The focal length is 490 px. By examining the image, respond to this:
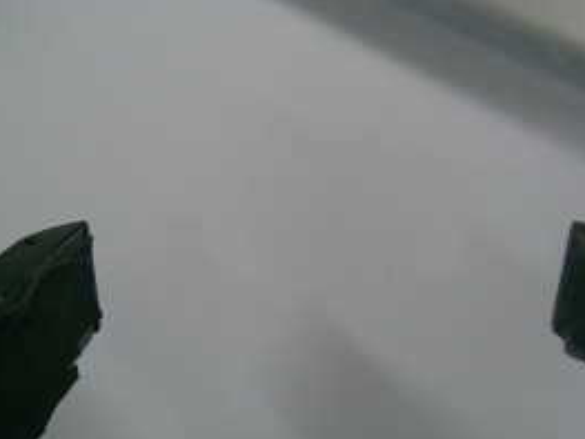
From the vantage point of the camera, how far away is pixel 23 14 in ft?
0.837

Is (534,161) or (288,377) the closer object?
(288,377)

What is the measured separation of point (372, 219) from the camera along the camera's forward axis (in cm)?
18.3

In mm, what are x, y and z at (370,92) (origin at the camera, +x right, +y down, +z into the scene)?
(35, -58, 220)

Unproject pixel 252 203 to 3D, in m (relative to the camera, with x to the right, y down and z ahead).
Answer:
(-0.016, -0.006, 0.187)

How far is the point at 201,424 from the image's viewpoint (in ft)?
0.472

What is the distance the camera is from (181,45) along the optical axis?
0.240m

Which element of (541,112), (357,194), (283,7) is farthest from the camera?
(283,7)

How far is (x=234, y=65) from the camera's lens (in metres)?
0.231

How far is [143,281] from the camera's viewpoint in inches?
6.67

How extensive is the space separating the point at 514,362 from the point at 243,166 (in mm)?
120

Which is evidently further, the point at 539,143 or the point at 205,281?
the point at 539,143

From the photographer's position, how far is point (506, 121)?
0.689 ft

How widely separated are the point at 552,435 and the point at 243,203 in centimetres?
12.5

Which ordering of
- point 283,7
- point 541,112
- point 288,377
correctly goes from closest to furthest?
1. point 288,377
2. point 541,112
3. point 283,7

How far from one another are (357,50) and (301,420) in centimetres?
17.3

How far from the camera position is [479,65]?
22.9 centimetres

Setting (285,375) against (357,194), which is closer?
(285,375)

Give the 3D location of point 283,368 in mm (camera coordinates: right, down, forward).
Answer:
(-3, 47, 153)

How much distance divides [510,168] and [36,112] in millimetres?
207

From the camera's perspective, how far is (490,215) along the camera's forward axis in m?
0.184

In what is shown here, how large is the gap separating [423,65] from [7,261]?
205 mm

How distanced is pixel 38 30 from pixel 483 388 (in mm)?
263
